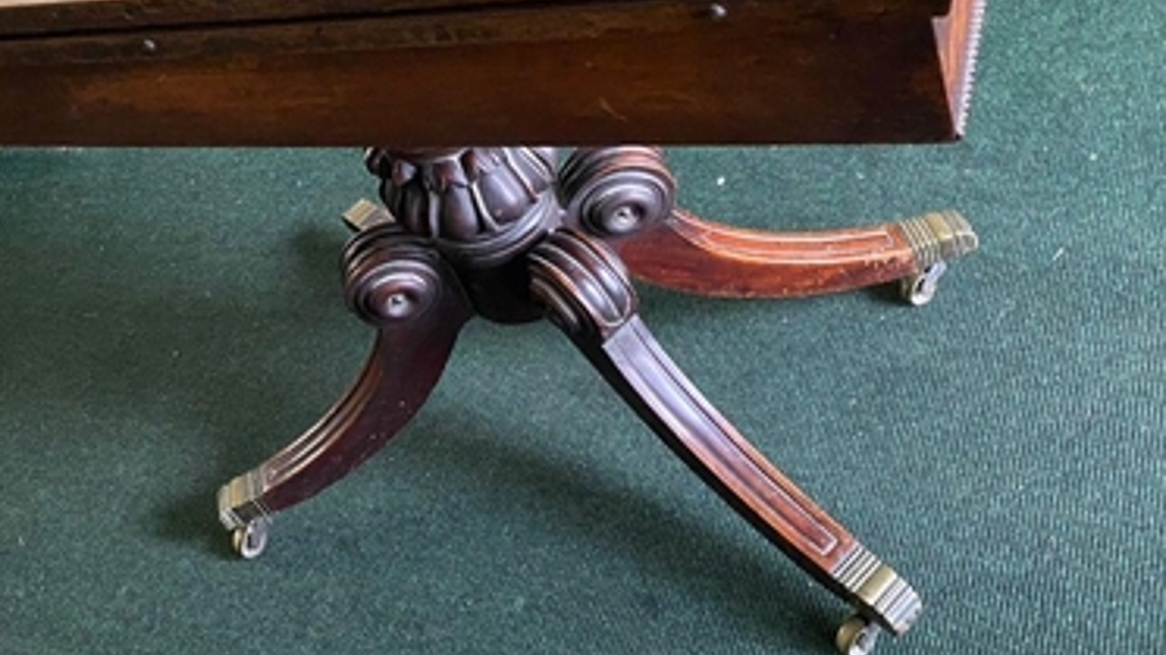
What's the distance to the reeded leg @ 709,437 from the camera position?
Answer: ~1.69m
